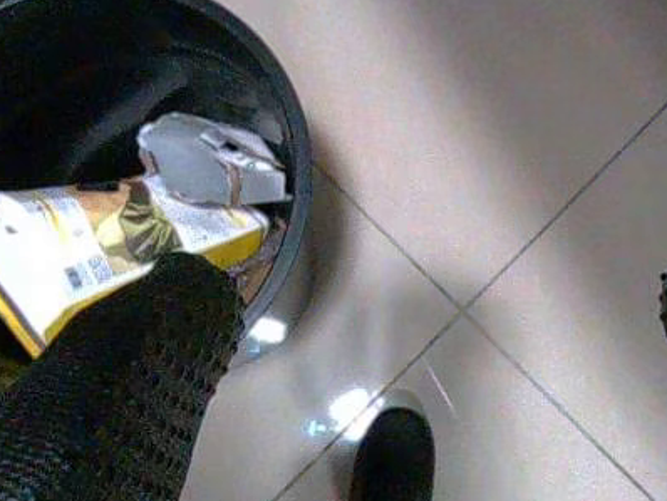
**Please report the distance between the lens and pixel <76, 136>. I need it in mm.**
522 mm.

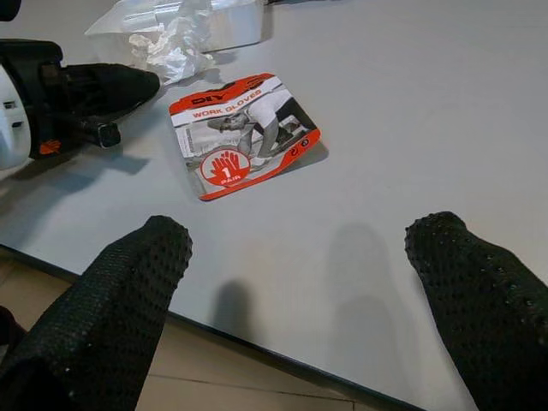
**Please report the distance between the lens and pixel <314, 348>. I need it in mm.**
118 mm.

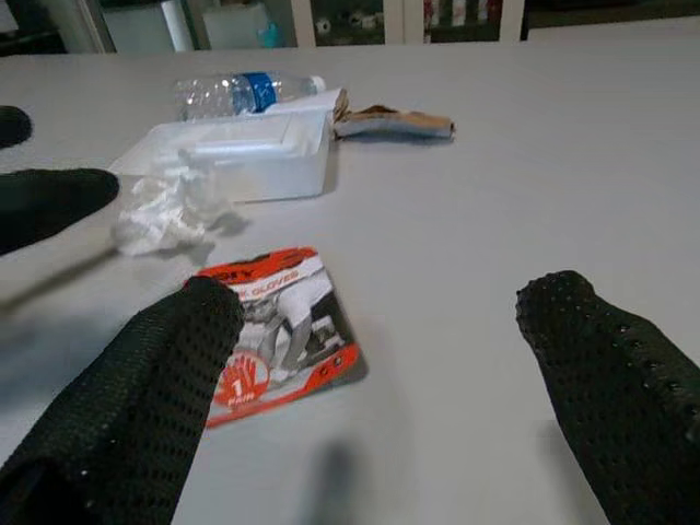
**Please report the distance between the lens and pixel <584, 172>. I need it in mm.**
290 mm.

